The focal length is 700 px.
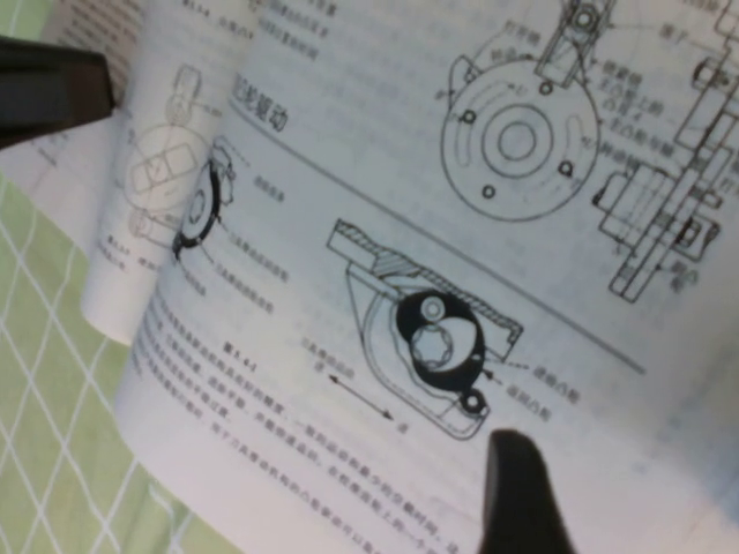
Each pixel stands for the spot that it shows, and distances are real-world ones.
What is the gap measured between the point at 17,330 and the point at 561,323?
1.003ft

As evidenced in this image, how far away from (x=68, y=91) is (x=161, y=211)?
7.0 cm

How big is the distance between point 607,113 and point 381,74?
0.177 ft

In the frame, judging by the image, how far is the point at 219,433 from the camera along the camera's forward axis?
19.3 cm

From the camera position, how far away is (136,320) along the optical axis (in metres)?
0.241

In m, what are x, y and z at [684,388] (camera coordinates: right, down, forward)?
(0.056, 0.017, 0.125)

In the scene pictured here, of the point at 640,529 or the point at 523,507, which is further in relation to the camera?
the point at 640,529

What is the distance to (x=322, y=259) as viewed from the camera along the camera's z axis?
17.2 centimetres

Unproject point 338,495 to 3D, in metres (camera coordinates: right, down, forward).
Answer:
(-0.007, 0.049, 0.168)

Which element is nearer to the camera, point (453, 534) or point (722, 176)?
point (722, 176)

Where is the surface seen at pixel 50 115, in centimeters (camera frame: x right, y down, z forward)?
(-11.6, -6.5, 25.9)

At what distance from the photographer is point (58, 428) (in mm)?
320

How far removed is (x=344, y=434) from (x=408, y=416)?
1.8 cm

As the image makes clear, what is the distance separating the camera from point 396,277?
0.524 ft

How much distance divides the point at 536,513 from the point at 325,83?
12.0cm

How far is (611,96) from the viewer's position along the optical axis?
0.438ft

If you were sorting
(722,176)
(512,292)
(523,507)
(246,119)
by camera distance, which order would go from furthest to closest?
(246,119)
(512,292)
(722,176)
(523,507)

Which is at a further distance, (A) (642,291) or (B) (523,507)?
(A) (642,291)

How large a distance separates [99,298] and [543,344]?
0.539ft

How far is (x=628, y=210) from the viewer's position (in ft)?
0.429

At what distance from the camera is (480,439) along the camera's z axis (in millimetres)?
147

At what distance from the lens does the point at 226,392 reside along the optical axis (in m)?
0.192

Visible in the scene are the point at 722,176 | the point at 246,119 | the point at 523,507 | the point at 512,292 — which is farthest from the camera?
the point at 246,119
